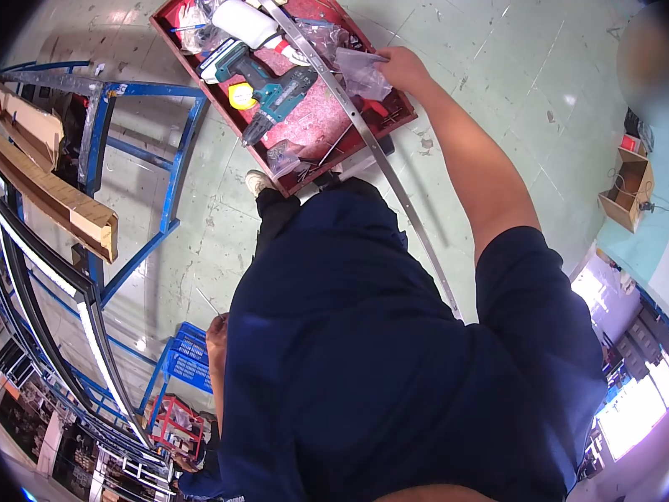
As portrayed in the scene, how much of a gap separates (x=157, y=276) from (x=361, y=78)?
1.785 m

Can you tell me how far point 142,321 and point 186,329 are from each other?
23.40 inches

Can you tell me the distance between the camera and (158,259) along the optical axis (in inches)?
56.65

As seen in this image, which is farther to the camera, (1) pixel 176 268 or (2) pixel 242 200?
(1) pixel 176 268

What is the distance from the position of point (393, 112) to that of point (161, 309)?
6.742 ft

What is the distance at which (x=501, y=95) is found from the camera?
103.5cm

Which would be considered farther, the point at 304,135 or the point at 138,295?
the point at 138,295

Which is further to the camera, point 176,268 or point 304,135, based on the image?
point 176,268

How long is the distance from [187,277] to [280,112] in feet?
4.777

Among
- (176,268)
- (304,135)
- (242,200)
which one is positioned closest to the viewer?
(304,135)

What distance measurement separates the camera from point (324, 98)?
0.522m

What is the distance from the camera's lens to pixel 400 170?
1.265 m

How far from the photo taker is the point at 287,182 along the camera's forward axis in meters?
0.587

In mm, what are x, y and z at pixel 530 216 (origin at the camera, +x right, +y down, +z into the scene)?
(228, -42, 233)

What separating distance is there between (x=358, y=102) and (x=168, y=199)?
1.047 metres

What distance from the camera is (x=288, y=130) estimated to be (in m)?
0.558

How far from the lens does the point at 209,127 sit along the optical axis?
1.099m

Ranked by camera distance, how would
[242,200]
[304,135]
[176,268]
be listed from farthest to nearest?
[176,268], [242,200], [304,135]

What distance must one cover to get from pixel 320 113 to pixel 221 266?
4.180 feet

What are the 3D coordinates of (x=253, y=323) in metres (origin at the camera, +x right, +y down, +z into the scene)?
(-0.089, 0.079, 0.264)

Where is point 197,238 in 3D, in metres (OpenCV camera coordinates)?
(-0.824, -0.081, 1.395)

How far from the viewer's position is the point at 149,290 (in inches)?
62.80

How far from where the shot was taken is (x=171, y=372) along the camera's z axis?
5.603 feet
